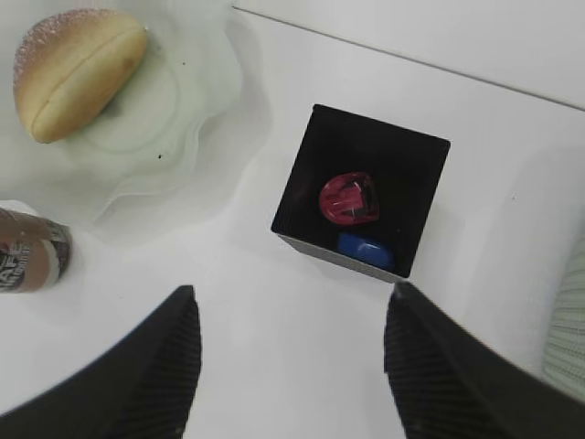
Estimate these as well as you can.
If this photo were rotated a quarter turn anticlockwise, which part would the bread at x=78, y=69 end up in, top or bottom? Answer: Bottom.
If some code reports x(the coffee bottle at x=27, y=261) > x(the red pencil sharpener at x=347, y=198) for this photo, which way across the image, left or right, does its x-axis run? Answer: Left.
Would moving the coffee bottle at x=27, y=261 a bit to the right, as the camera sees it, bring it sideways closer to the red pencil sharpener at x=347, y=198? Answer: Yes.
